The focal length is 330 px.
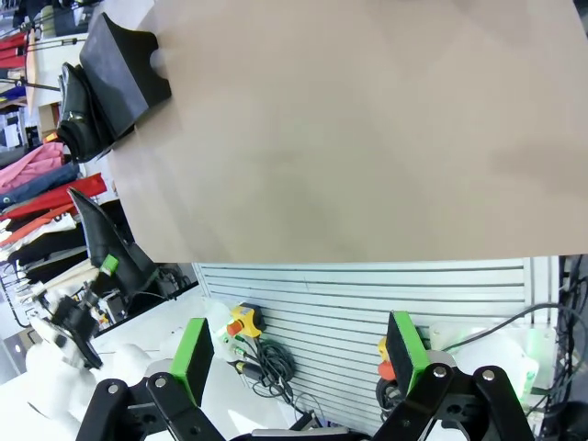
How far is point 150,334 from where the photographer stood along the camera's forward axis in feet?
3.703

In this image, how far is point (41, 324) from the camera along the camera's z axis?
450 mm

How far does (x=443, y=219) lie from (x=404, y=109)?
13.2 centimetres

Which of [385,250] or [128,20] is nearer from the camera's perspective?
[385,250]

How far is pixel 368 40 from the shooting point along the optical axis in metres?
0.337

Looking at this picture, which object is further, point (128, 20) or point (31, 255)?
point (31, 255)

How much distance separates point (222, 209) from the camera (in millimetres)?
634

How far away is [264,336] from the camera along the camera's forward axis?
0.980m

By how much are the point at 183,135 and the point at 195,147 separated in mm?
47

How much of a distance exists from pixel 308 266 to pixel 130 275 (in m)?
0.383

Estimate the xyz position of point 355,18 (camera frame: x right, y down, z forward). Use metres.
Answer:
(0.071, -0.243, 0.334)

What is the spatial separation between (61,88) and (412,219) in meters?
0.921

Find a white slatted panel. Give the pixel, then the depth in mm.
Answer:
(367, 304), 665 mm

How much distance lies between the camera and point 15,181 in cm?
144.8

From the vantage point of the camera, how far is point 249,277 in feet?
2.996

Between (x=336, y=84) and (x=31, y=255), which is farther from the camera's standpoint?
(x=31, y=255)

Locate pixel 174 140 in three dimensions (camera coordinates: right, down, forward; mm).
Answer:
(-257, -184, 669)

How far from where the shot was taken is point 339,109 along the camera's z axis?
39.8 centimetres
